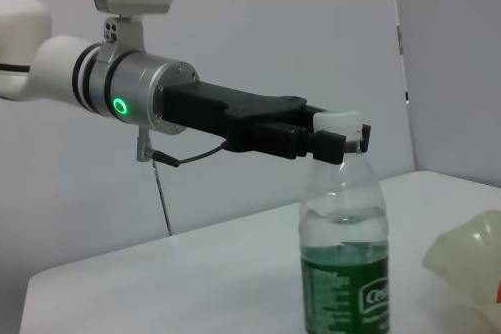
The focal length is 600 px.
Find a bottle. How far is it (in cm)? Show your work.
Location: (342, 207)
Opposite edges: (301, 251), (387, 249)
Span in the image = √((387 − 301)² + (251 − 249)²) = 86 px
Real span ≈ 5.7 cm
Depth = focal length × real span / span in the image = 600 × 5.7 / 86 = 39.8 cm
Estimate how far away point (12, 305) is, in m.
0.812
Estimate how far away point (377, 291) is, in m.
0.390
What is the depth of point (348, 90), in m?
0.911
